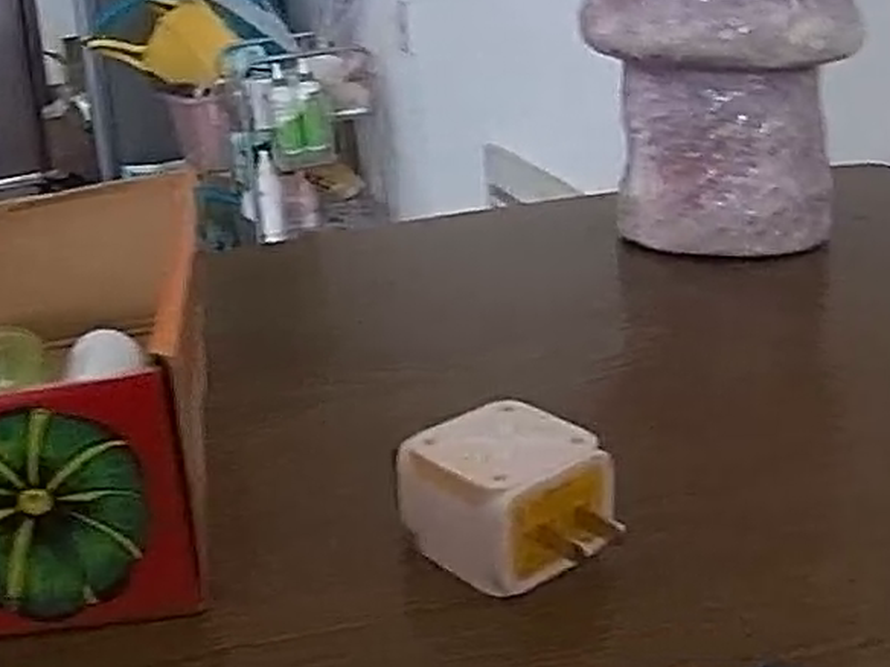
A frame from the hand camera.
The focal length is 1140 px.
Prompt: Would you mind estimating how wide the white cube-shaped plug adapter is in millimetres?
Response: About 55 mm, judging by the image.

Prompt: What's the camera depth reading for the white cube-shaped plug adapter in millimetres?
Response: Somewhere near 271 mm.

